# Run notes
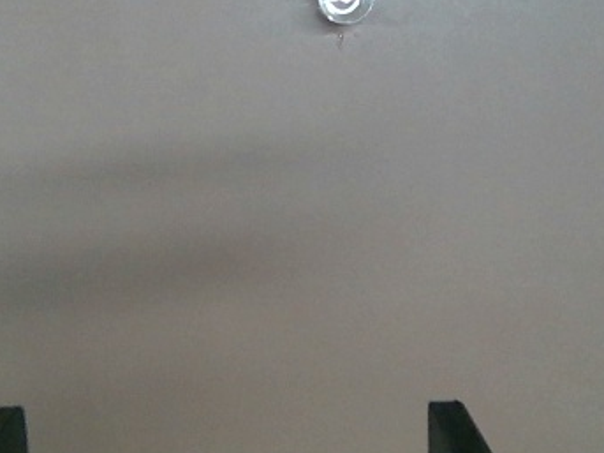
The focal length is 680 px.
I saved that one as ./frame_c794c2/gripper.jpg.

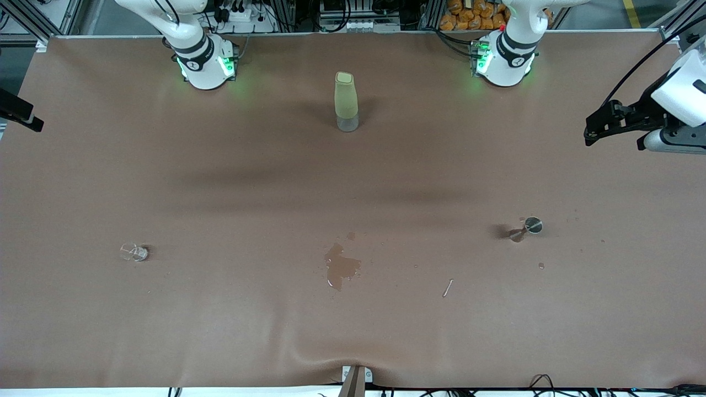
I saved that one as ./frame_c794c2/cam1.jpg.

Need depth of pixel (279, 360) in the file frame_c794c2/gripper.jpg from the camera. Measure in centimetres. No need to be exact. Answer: 71cm
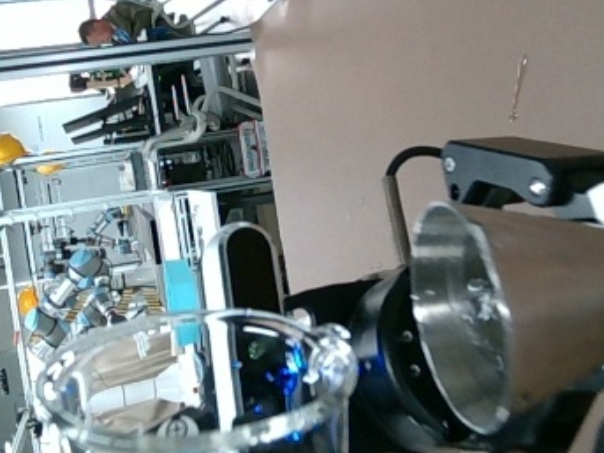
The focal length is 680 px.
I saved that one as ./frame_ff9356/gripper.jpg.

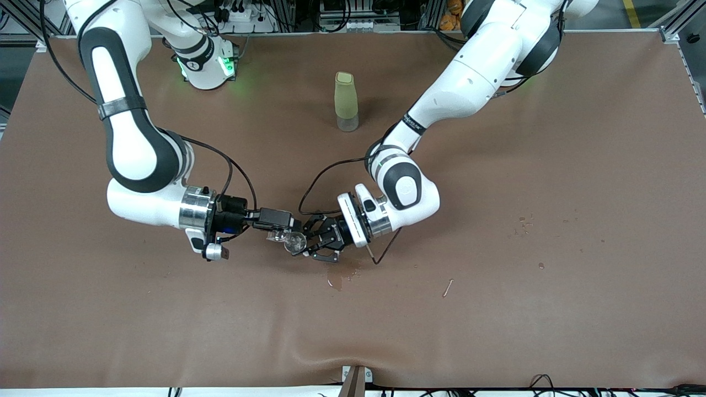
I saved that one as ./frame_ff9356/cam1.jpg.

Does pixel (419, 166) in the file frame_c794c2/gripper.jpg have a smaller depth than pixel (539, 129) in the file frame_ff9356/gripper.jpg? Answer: no
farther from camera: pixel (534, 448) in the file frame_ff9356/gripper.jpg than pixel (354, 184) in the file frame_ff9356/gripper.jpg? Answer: no
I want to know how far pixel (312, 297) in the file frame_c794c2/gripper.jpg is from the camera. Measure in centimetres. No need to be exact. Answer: 70cm
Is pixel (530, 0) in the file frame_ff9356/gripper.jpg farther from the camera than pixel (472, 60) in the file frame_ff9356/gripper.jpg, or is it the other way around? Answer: pixel (472, 60) in the file frame_ff9356/gripper.jpg
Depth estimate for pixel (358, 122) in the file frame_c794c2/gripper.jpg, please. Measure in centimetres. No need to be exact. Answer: 65cm
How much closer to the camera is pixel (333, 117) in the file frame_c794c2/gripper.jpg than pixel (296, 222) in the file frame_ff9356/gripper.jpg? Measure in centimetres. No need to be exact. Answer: 69cm
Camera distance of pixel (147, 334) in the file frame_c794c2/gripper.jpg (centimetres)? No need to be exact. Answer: 70cm
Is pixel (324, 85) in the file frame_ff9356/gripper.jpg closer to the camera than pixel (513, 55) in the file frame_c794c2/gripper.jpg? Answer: no
